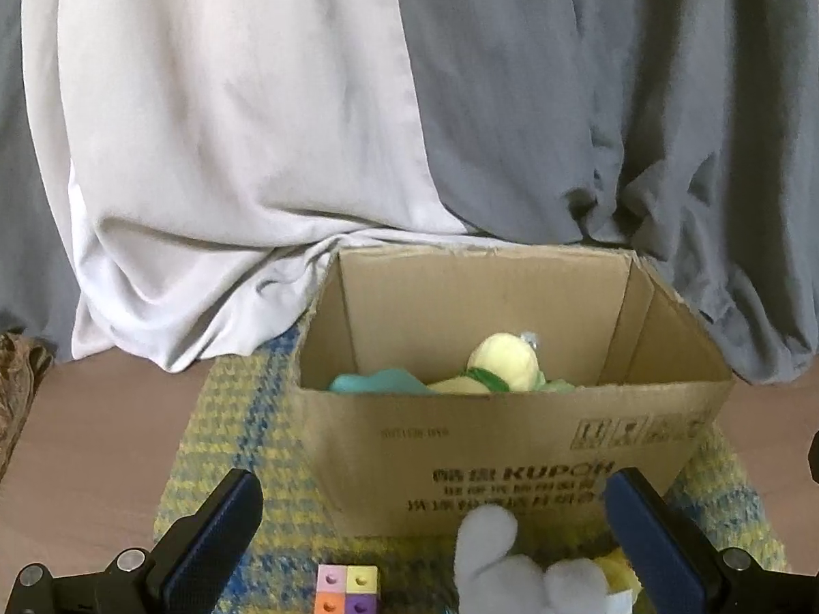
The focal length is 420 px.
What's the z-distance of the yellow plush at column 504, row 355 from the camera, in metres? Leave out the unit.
0.311
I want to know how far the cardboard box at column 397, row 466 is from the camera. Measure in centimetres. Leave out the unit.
21.5
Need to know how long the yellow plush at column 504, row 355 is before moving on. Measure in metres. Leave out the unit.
0.052
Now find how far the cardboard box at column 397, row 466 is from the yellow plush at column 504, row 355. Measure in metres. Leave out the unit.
0.133
